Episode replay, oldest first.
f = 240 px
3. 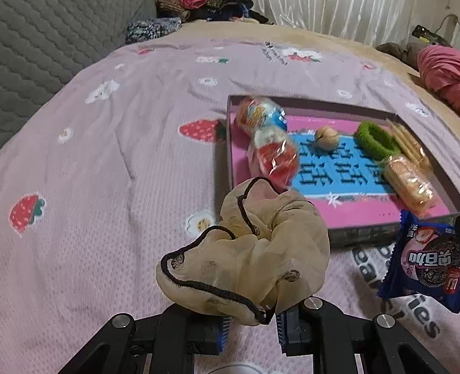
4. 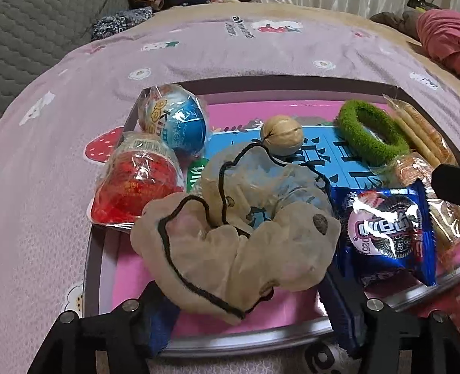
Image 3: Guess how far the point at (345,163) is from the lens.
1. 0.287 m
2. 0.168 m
1
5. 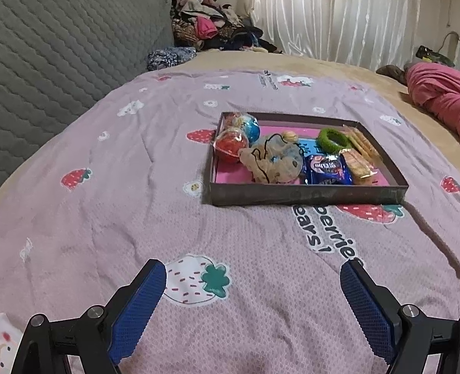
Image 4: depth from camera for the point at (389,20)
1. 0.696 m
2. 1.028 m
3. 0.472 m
2
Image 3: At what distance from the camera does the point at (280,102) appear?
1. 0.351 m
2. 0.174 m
1
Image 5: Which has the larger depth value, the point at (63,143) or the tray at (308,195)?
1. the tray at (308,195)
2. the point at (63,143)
2
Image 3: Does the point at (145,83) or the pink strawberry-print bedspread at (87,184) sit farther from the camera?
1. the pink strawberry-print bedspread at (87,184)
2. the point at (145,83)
2
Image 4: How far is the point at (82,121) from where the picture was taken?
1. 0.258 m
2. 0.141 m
1
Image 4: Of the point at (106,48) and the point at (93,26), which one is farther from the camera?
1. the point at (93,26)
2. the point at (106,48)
1
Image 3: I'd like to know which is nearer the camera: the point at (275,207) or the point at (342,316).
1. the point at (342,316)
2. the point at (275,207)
1
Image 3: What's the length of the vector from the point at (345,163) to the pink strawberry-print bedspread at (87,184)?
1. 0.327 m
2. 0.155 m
1
